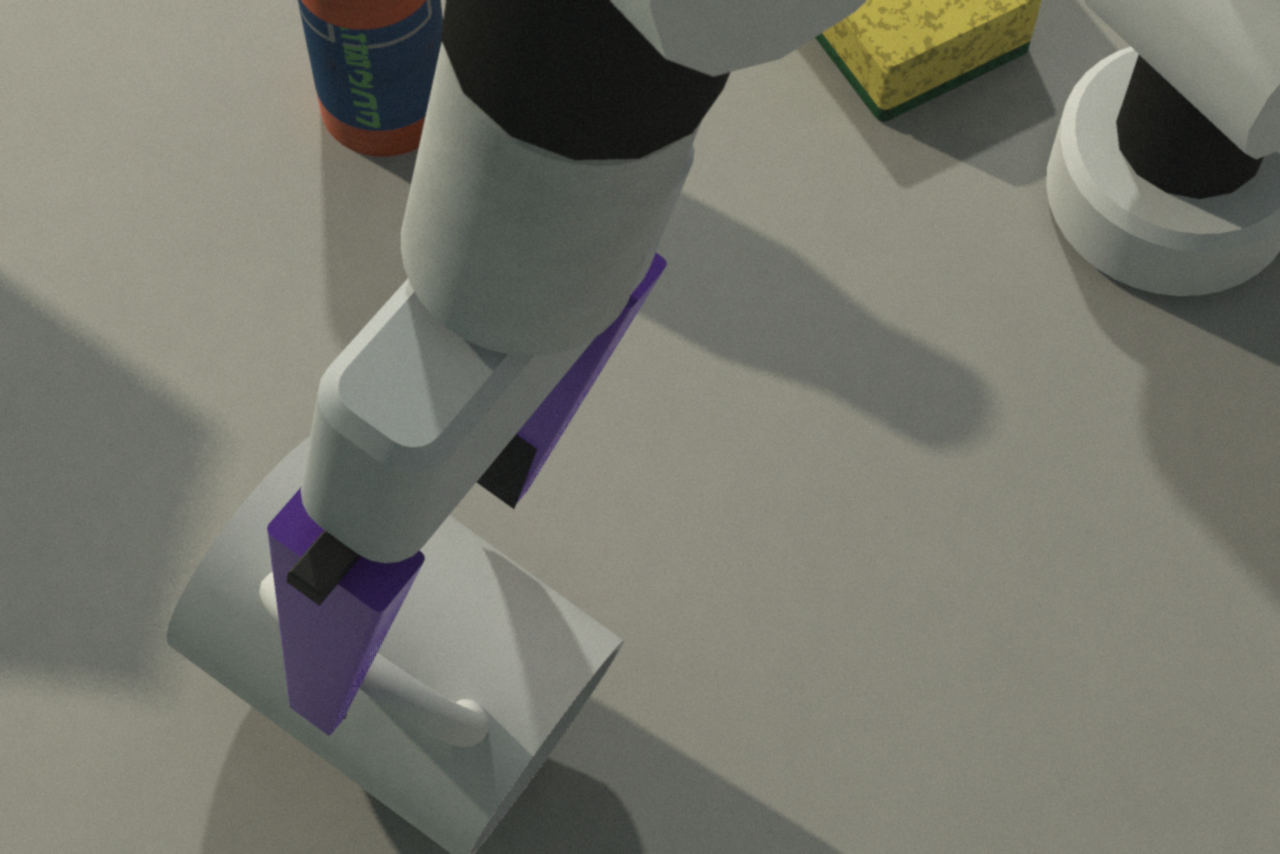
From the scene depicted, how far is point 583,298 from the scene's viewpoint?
1.327 feet

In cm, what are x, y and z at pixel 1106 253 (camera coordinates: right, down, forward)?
(15.0, -5.6, 72.2)

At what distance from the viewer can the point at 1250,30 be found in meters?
0.627

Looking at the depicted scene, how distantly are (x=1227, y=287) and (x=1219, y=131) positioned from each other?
0.070 m

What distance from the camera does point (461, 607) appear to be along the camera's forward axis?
0.589 meters

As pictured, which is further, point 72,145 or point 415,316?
point 72,145

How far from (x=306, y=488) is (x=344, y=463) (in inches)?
1.05

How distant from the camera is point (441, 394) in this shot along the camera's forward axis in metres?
0.417

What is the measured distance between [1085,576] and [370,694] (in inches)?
9.64

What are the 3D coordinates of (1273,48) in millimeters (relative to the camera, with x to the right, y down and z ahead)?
(175, -105, 623)

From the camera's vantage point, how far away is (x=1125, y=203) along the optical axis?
70.7 centimetres

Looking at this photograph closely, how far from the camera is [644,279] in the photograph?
503mm

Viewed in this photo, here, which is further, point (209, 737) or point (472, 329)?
point (209, 737)

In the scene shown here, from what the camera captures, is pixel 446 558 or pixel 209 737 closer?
pixel 446 558

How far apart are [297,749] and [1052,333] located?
0.272m

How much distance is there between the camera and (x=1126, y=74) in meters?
0.730

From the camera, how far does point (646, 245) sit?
1.324 ft
